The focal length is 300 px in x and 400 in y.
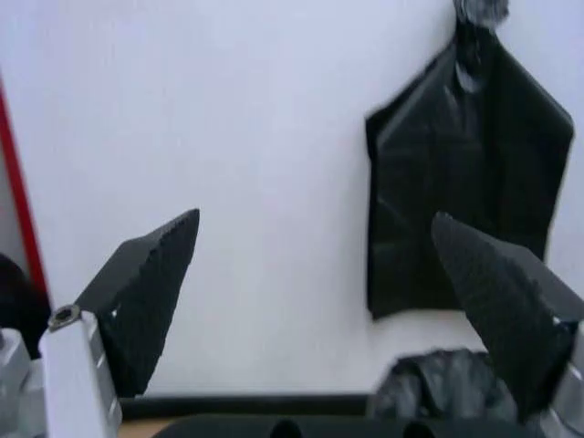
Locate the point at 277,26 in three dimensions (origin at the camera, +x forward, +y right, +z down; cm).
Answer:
(46.0, -1.9, -22.8)

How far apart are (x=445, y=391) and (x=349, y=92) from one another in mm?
349

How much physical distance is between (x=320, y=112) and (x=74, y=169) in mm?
429

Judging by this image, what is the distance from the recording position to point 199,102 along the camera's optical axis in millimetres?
483

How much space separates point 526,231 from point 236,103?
0.51 metres

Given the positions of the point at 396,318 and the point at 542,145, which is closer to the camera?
the point at 542,145

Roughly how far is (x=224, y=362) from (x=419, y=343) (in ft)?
1.30

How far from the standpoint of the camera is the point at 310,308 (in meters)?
0.57

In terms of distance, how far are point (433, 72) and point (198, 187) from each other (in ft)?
1.34

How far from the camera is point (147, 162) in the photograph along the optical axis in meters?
0.50

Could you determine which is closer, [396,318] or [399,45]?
[399,45]

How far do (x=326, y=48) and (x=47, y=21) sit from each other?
43.3 centimetres

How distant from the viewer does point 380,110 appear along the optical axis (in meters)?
0.48

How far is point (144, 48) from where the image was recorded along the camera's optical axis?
1.520ft

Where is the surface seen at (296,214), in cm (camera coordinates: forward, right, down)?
(53.0, 1.1, -0.8)

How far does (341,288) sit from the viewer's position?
0.57 metres

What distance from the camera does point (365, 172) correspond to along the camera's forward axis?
51.5 centimetres

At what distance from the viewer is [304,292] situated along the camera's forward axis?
56.6 cm

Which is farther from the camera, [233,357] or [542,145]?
[233,357]

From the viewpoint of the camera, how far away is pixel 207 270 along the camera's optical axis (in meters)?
0.55

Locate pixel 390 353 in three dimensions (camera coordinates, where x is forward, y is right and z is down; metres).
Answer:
(0.600, 0.204, 0.202)
